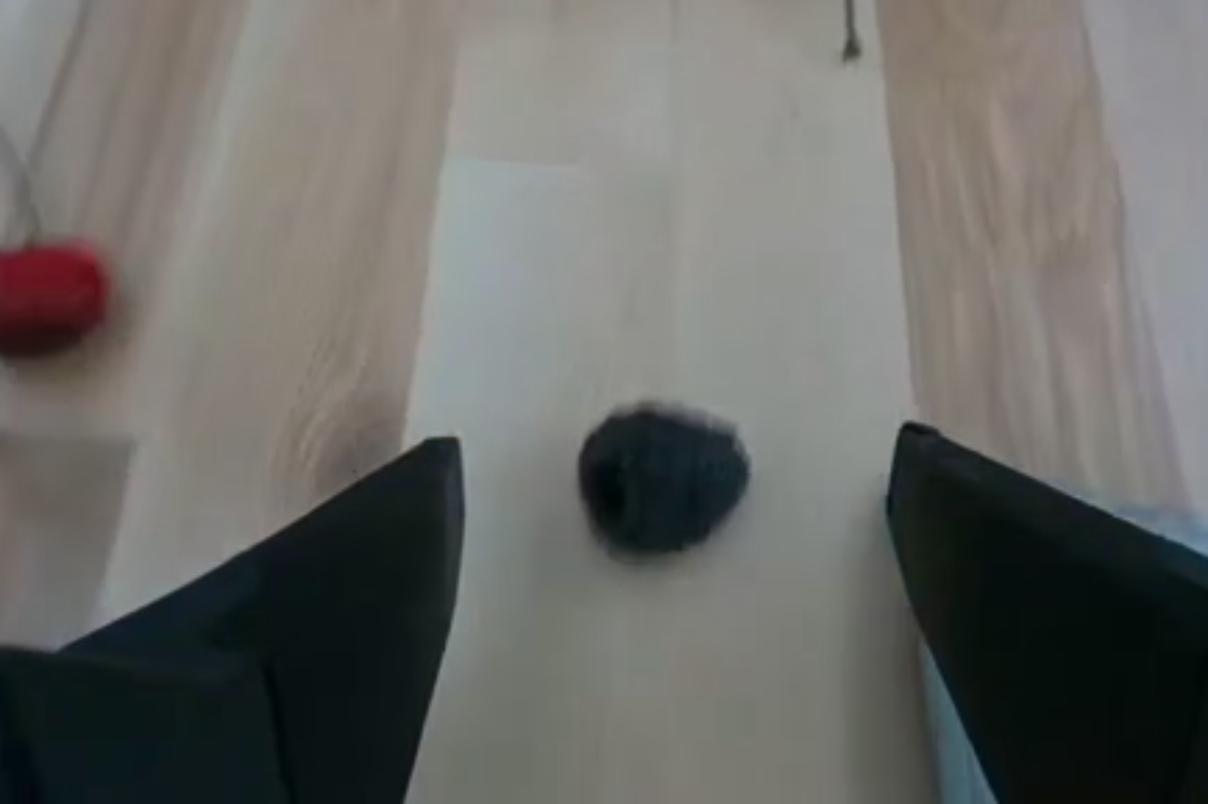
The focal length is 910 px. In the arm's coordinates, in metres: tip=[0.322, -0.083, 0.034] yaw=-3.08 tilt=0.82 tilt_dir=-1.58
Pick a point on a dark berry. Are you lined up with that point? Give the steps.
Dark berry: at (663, 474)
Where the gripper would land if lowered straight down: (640, 531)
Error right in the picture ≈ 0.003 m
Error up in the picture ≈ 0.007 m
Picture right, in the arm's axes = (cos(yaw), sin(yaw)) = (cos(-3.08), sin(-3.08)) = (-0.998, -0.062)
Picture up, in the arm's axes = (-sin(yaw), cos(yaw)) = (0.062, -0.998)
Move = error right * picture right + error up * picture up = 0.003 * (-0.998, -0.062) + 0.007 * (0.062, -0.998) = (-0.003, -0.007) m
New position = tip + move = (0.322, -0.083) + (-0.003, -0.007) = (0.319, -0.090) m
Length of the move = sqrt((-0.003)^2 + (-0.007)^2) = 0.008 m
Lined up (within 0.02 m)? 0.008 < 0.02, so yes
